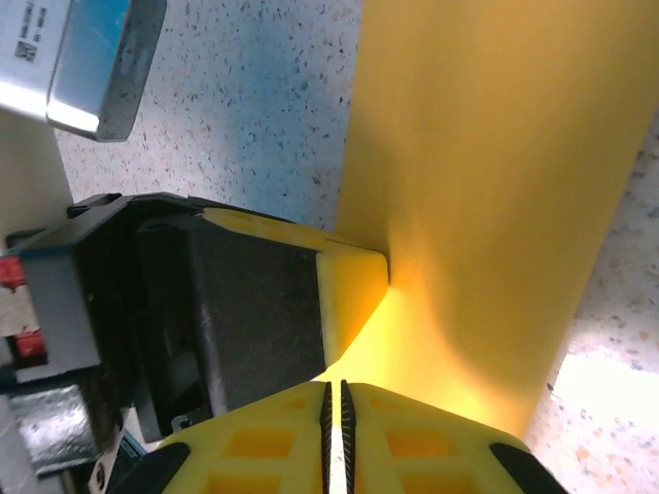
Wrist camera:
the surface at (161, 116) depth value	22.7 centimeters
distance from camera to the surface at (213, 23)	17.7 centimeters
sensor-to-surface at (224, 325) distance	10.5 centimeters
the surface at (120, 423) distance from viewpoint	9.4 centimeters
camera proximity the surface at (47, 284) vs the surface at (401, 121)	the surface at (47, 284)
